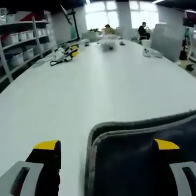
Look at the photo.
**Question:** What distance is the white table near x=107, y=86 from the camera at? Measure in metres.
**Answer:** 0.354m

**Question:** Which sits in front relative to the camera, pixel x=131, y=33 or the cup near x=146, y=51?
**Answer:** the cup near x=146, y=51

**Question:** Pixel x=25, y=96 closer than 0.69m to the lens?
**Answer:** yes

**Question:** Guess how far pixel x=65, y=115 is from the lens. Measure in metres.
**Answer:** 0.272m

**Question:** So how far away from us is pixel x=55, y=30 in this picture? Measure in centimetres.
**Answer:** 447.4cm

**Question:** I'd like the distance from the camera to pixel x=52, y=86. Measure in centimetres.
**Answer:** 43.5cm

